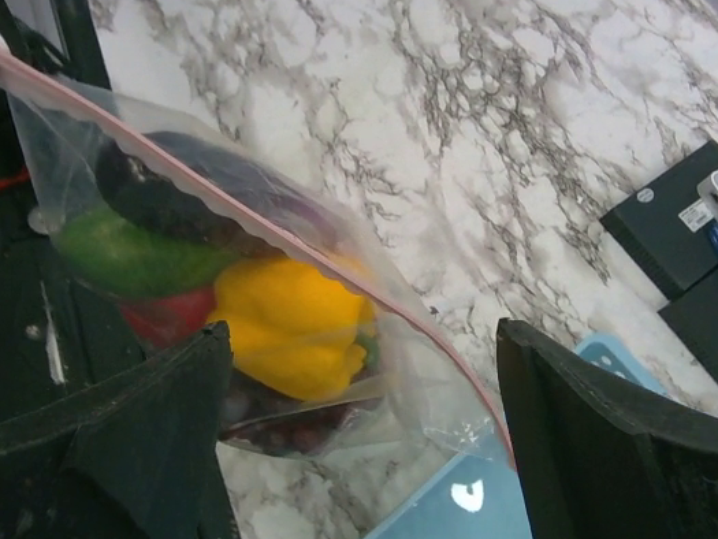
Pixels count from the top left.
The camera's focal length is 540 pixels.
<question>From the camera's point of view, is the spot at pixel column 544, row 189 or the spot at pixel column 149, row 252 farther away?
(1) the spot at pixel column 544, row 189
(2) the spot at pixel column 149, row 252</question>
<answer>1</answer>
<question>From the camera's point of view, is the spot at pixel column 506, row 245 or the spot at pixel column 658, row 397 farther away?
(1) the spot at pixel column 506, row 245
(2) the spot at pixel column 658, row 397</question>
<answer>1</answer>
<question>From the camera's point of view, is the spot at pixel column 257, row 149 or the spot at pixel column 365, row 334 farther away?
(1) the spot at pixel column 365, row 334
(2) the spot at pixel column 257, row 149</question>
<answer>2</answer>
<question>Estimate how far from the lens the spot at pixel column 134, row 275 is.
(1) 9.8 inches
(2) 19.0 inches</question>
<answer>1</answer>
